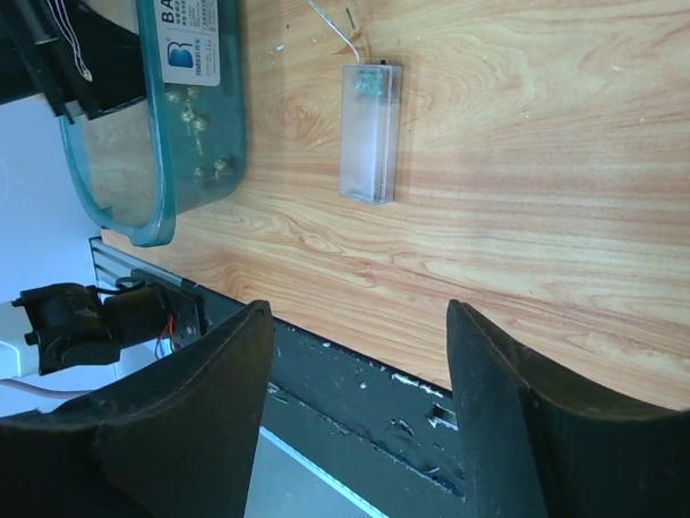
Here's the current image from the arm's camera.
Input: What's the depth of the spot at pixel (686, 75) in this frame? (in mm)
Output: 169 millimetres
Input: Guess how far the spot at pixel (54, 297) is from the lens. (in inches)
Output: 20.1 inches
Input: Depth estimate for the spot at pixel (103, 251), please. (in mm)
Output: 778 millimetres
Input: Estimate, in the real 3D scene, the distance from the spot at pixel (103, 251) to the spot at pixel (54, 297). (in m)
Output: 0.284 metres
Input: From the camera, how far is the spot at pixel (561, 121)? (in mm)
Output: 206 millimetres
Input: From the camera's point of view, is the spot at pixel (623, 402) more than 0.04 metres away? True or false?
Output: True
